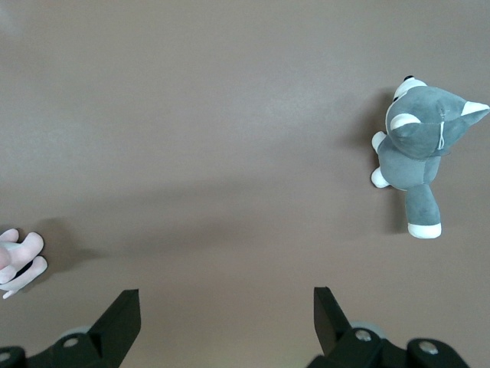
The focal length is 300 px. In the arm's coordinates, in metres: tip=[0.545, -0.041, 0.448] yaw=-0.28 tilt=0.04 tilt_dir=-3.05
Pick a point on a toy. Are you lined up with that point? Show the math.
Toy: at (427, 118)
Spot straight below the gripper: (248, 185)
Gap right in the image ≈ 0.271 m
Gap up in the image ≈ 0.118 m
Image right, in the arm's axes = (cos(yaw), sin(yaw)) = (cos(-0.28), sin(-0.28)) = (0.961, -0.276)
Image up, in the arm's axes = (-sin(yaw), cos(yaw)) = (0.276, 0.961)
Move = gap right × image right + gap up × image up = 0.271 × (0.961, -0.276) + 0.118 × (0.276, 0.961) = (0.293, 0.039) m
Target = tip + move = (0.545, -0.041) + (0.293, 0.039) = (0.838, -0.002) m
Distance to move = √(0.293² + 0.039²) = 0.296 m
Lined up (within 0.02 m)? 0.296 ≥ 0.02, so no
